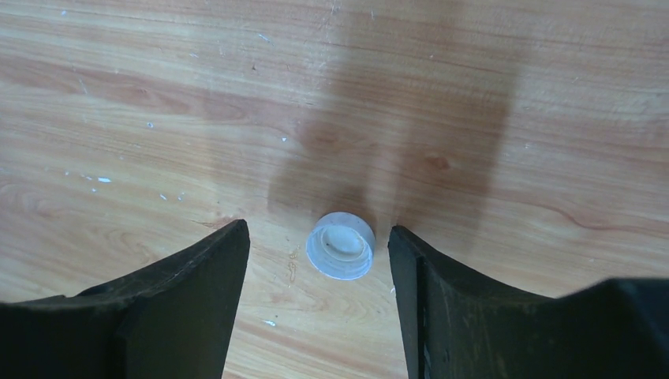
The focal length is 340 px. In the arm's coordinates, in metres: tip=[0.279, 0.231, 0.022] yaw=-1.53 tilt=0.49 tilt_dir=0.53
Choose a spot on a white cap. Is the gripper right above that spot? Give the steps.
White cap: at (340, 241)
Spot straight below the gripper: (319, 224)
Error right in the image ≈ 0.008 m
Error up in the image ≈ -0.010 m
Image right, in the arm's axes = (cos(yaw), sin(yaw)) = (cos(-1.53), sin(-1.53)) = (0.041, -0.999)
Image up, in the arm's axes = (-sin(yaw), cos(yaw)) = (0.999, 0.041)
Move = error right · image right + error up · image up = 0.008 · (0.041, -0.999) + (-0.010) · (0.999, 0.041) = (-0.010, -0.008) m
Goal = tip + move = (0.279, 0.231) + (-0.010, -0.008) = (0.269, 0.223) m
Length of the move = √((-0.010)² + (-0.008)²) = 0.013 m
Lined up (within 0.02 m)? 0.013 < 0.02, so yes
